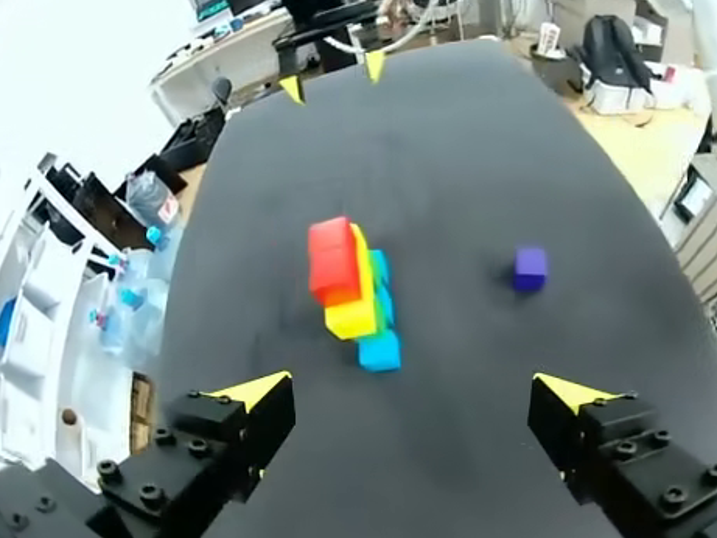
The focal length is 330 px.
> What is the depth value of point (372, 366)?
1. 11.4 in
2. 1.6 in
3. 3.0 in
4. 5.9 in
1
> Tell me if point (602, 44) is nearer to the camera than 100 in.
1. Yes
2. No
1
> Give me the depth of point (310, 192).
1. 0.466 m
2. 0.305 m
1
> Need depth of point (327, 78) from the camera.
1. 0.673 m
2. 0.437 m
1
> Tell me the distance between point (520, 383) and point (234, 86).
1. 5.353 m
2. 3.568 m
2
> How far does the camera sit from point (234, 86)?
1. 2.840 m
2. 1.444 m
1
